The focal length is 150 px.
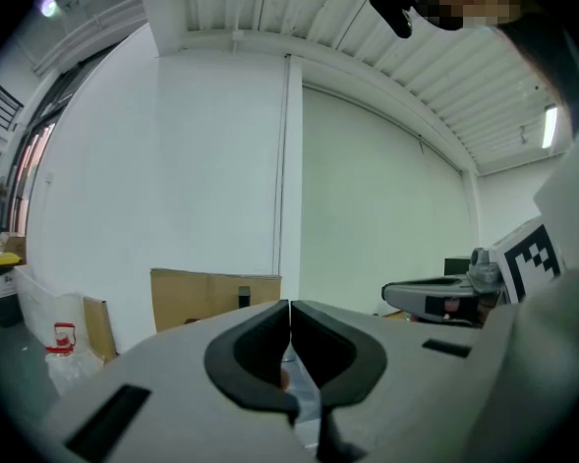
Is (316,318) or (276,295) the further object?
(276,295)

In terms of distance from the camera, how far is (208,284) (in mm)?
580

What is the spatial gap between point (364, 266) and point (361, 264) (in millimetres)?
35

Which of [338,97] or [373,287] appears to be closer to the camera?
[373,287]

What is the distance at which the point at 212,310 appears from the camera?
0.568m

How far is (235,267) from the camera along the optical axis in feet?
2.108

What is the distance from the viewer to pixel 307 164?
98.1 centimetres

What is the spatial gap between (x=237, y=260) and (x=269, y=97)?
1.040 meters

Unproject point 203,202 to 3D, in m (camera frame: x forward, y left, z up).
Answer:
(0.634, 0.401, 0.134)

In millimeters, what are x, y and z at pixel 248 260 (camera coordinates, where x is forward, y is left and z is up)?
(660, 189, -136)

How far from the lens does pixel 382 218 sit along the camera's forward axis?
1.124 meters

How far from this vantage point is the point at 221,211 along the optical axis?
0.652 m

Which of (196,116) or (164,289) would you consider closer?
(164,289)

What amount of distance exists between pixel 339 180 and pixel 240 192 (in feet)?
2.404

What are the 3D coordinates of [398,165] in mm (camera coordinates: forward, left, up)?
(1281, -1154, 697)

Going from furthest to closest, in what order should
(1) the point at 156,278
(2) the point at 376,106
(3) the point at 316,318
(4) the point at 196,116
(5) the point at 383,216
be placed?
(2) the point at 376,106 > (5) the point at 383,216 > (4) the point at 196,116 > (1) the point at 156,278 > (3) the point at 316,318

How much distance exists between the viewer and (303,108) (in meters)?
1.037

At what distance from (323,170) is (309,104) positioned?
681 millimetres

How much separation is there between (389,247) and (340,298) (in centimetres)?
62.2

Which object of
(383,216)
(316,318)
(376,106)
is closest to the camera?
(316,318)

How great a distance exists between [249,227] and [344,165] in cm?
89.0

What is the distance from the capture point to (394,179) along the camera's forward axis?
1.228 m

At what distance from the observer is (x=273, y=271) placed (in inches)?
26.89
